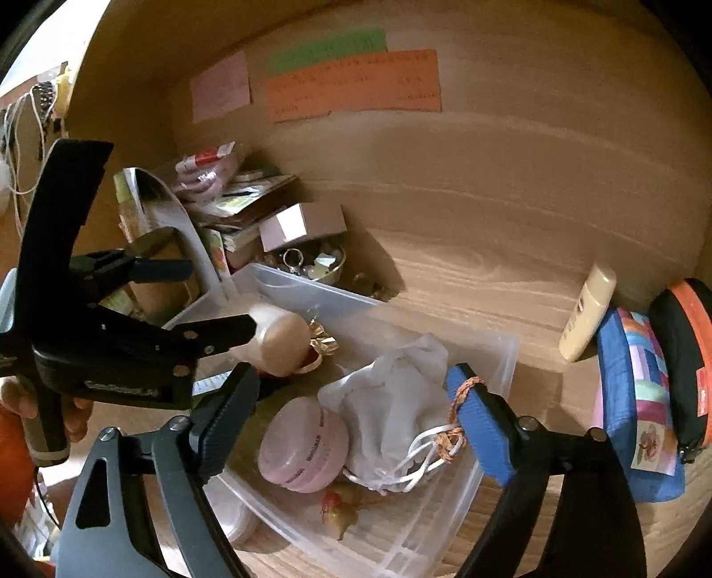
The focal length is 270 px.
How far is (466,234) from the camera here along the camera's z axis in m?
0.254

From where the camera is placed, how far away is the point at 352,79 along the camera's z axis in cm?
21.2

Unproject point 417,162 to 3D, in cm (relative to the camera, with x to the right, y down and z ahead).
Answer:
(6.4, -12.9, 23.8)

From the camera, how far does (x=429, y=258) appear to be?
0.292 metres

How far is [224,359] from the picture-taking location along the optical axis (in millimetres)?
264

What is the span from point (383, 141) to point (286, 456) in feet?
0.899

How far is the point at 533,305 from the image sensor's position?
0.252 meters

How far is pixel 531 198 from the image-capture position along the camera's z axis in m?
0.199

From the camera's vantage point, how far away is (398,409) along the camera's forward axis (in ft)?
0.474

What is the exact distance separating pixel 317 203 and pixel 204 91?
29.1 cm

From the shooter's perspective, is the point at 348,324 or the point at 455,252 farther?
the point at 455,252

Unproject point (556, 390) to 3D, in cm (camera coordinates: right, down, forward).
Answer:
(19.2, 8.9, 19.2)

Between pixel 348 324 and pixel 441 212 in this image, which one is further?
pixel 441 212

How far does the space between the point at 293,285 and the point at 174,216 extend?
190mm

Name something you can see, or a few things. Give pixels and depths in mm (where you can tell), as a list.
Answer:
- braided cord [463,391]
- pink tin [302,444]: 131 mm

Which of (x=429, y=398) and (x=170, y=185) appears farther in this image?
(x=170, y=185)

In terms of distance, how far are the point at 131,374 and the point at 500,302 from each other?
320 mm

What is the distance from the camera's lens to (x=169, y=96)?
32.0 centimetres
